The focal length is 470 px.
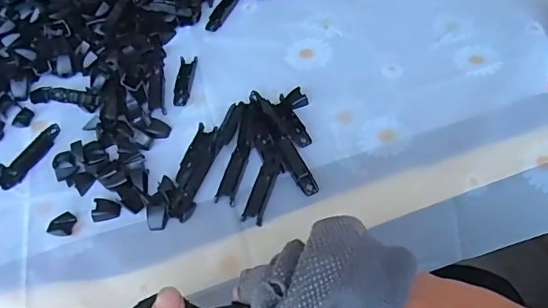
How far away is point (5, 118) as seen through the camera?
48.5 centimetres

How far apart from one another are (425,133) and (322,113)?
0.10m

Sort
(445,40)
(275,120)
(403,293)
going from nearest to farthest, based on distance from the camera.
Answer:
(403,293), (275,120), (445,40)

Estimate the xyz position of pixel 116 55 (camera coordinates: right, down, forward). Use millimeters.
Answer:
(-168, -105, 498)

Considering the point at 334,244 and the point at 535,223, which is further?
the point at 535,223

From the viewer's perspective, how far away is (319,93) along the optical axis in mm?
475

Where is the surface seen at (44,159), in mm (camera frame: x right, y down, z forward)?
(-220, 6, 448)

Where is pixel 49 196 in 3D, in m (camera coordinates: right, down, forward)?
(-0.205, 0.038, 0.427)

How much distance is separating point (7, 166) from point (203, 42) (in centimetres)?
23.7

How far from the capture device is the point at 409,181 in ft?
1.34

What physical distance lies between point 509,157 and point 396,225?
12.0 centimetres

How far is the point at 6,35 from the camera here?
521 mm

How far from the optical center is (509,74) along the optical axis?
46.1 cm

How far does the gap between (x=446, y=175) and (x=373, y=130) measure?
7.8 centimetres

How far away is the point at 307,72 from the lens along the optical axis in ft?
1.62

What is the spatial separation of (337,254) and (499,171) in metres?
0.22

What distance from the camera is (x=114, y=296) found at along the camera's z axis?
1.220ft

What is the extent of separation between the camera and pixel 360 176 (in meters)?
0.42

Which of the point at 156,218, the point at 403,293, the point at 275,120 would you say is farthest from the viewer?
the point at 275,120

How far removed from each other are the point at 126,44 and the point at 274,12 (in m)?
0.17

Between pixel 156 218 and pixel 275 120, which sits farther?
pixel 275 120

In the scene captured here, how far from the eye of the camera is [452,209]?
40.2cm

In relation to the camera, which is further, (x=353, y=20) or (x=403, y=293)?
(x=353, y=20)
